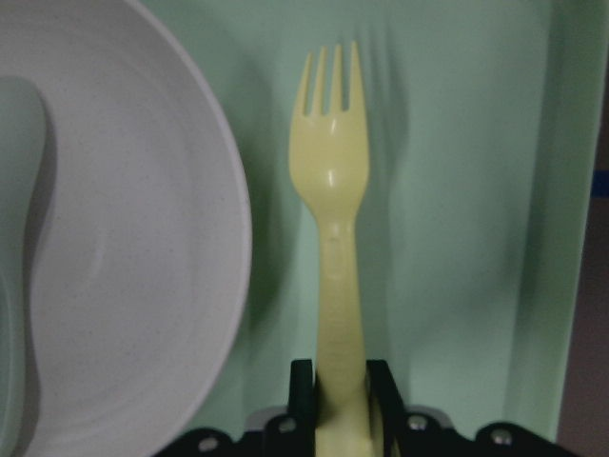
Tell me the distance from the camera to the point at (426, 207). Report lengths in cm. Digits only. 16.8
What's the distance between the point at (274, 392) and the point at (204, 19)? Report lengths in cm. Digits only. 14.9
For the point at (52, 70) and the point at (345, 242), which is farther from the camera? point at (52, 70)
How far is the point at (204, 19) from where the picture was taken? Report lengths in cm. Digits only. 17.0
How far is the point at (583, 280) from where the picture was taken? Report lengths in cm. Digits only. 16.8
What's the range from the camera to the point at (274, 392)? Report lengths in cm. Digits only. 17.8
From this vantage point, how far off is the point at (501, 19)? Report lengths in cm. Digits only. 16.3
